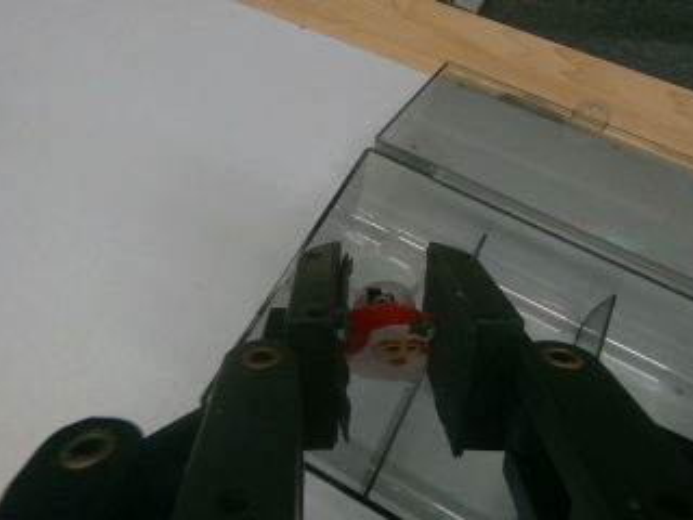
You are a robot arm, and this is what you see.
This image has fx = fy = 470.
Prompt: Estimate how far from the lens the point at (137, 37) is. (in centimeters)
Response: 28.4 cm.

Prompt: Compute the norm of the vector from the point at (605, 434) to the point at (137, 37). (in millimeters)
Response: 319 mm.

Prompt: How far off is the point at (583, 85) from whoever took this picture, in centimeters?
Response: 32.4 cm.

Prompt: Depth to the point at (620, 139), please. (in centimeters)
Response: 27.5 cm.

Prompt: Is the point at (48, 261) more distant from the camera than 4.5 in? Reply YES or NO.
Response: YES.

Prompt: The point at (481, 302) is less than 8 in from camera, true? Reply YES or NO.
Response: YES.

